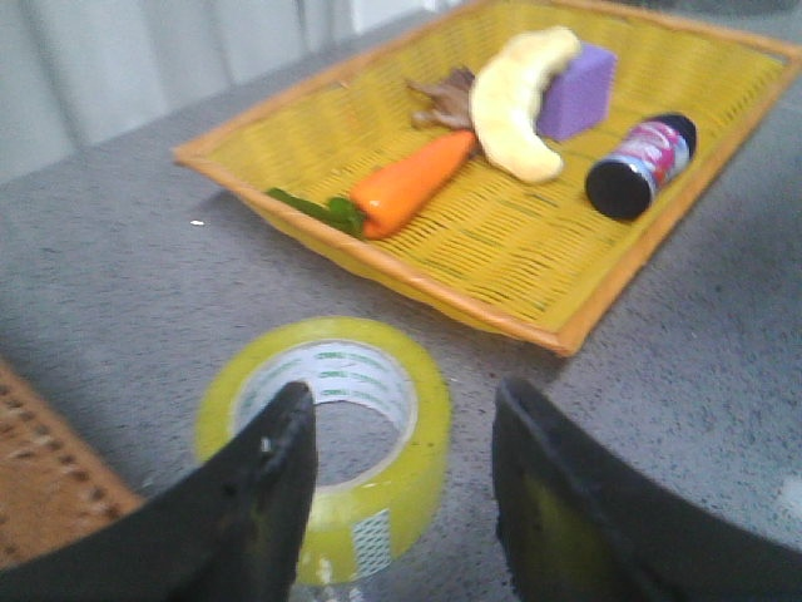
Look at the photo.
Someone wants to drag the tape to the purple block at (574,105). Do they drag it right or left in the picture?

right

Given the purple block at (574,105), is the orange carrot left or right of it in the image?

left

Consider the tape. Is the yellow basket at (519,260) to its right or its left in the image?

right

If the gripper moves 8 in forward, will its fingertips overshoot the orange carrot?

nope

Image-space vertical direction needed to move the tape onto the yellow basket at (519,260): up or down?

up

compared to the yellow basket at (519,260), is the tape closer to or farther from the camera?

closer

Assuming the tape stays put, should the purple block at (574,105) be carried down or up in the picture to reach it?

down

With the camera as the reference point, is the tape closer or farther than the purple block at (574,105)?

closer

